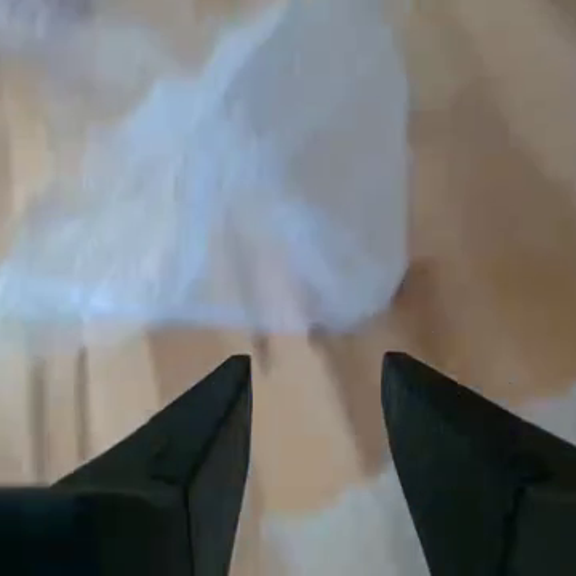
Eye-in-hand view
The fingertips would draw level with the central sheet located at (303,208) after a forward move of 187 millimeters.
